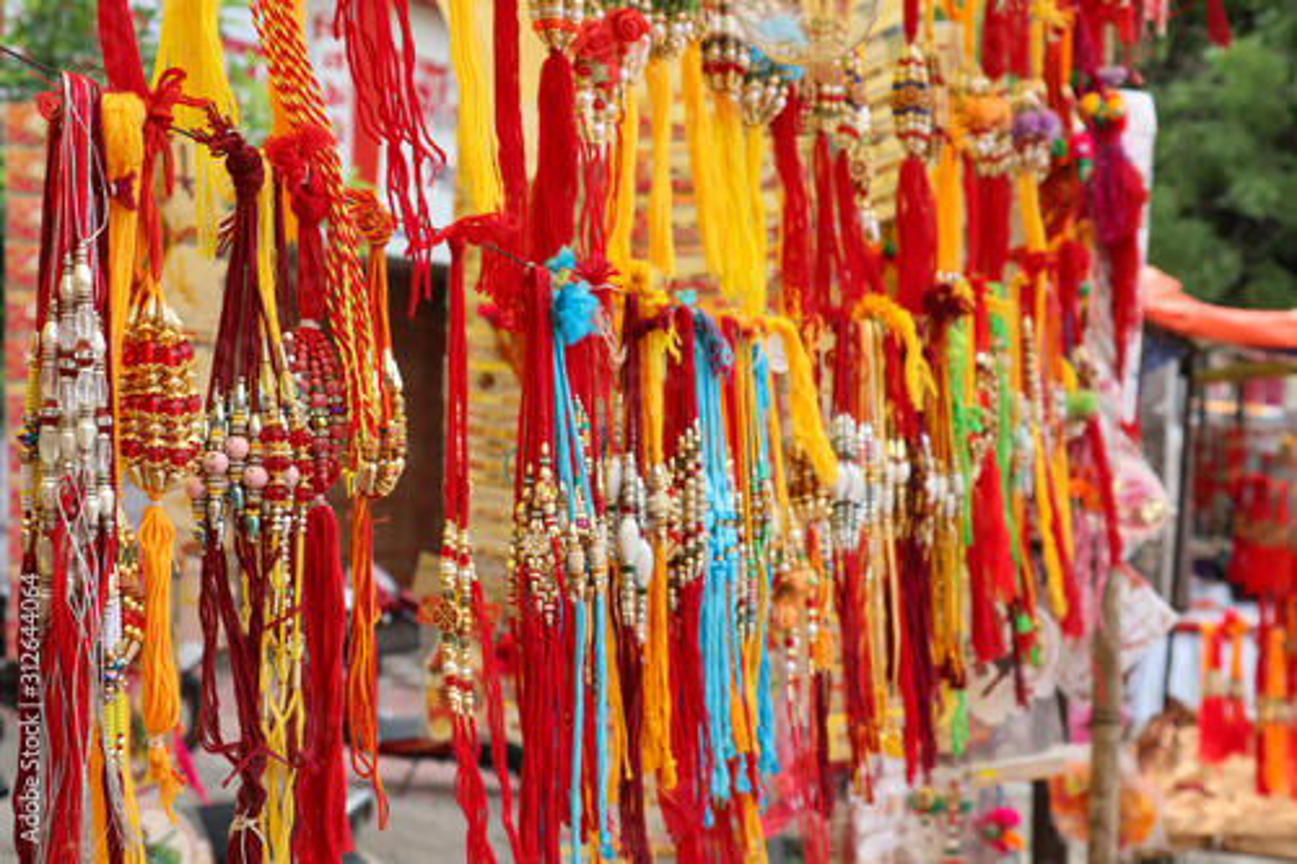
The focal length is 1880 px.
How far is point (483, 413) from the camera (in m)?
1.82
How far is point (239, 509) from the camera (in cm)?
106.1
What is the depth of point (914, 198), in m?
1.66
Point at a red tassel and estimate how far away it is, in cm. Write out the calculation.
Location: (322, 696)
Edge pixels: (322, 499), (322, 862)
Span in the image = 862 - 499 = 363 px
Actual span ≈ 21.3 cm
Depth = focal length * actual span / span in the image = 1880 * 21.3 / 363 = 110.3 cm
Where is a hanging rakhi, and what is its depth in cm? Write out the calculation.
Location: (686, 590)
Edge pixels: (680, 310), (691, 849)
Span in the image = sqrt((691 - 680)^2 + (849 - 310)^2) = 539 px
Actual span ≈ 38.6 cm
Depth = focal length * actual span / span in the image = 1880 * 38.6 / 539 = 134.6 cm
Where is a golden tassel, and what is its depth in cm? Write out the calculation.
Location: (159, 649)
Edge pixels: (156, 496), (172, 821)
Span in the image = sqrt((172 - 156)^2 + (821 - 496)^2) = 325 px
Actual span ≈ 18.0 cm
Depth = focal length * actual span / span in the image = 1880 * 18.0 / 325 = 104.1 cm
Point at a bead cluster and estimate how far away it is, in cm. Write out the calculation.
Location: (71, 413)
Edge pixels: (47, 577), (81, 245)
Span in the image = sqrt((81 - 47)^2 + (577 - 245)^2) = 334 px
Actual span ≈ 17.5 cm
Depth = focal length * actual span / span in the image = 1880 * 17.5 / 334 = 98.5 cm
